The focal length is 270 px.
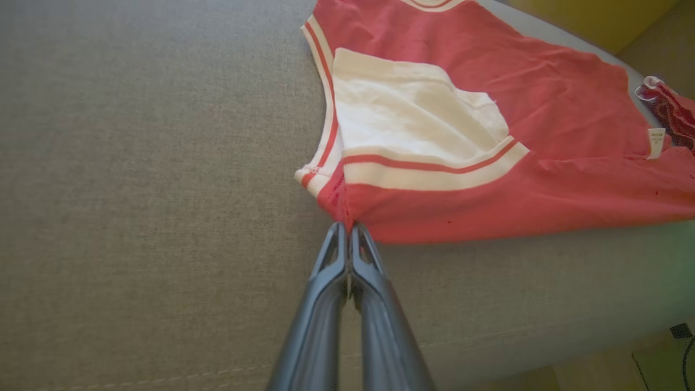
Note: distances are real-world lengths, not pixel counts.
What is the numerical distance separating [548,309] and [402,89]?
0.187 metres

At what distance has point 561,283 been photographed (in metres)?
0.192

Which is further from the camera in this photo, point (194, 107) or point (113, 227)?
point (194, 107)

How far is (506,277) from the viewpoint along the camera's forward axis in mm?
177

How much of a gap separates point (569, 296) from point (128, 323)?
0.905 feet

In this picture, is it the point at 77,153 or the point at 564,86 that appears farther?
the point at 564,86

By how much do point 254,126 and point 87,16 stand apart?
13.6 centimetres

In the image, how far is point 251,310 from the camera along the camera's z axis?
125 mm

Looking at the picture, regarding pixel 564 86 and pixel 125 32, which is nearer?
pixel 125 32

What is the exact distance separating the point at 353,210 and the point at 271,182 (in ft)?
0.201

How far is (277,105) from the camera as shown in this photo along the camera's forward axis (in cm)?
16.6

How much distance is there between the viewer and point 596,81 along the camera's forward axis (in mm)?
304

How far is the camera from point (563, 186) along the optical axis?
0.192 m

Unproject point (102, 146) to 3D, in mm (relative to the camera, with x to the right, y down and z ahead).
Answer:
(-121, -20, 128)

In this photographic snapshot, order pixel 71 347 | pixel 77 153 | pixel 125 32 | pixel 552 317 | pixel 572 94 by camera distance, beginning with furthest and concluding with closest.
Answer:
pixel 572 94 → pixel 552 317 → pixel 125 32 → pixel 77 153 → pixel 71 347

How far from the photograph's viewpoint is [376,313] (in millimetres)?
66

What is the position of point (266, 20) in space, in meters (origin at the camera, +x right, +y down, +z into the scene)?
(-0.060, -0.126, 0.197)

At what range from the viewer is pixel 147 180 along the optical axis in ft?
0.420

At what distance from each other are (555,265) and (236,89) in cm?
25.5

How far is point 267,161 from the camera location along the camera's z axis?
0.149m

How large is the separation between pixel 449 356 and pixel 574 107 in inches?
10.19

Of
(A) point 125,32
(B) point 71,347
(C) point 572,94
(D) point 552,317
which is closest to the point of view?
(B) point 71,347

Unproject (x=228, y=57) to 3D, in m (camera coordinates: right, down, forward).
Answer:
(-0.077, -0.085, 0.171)
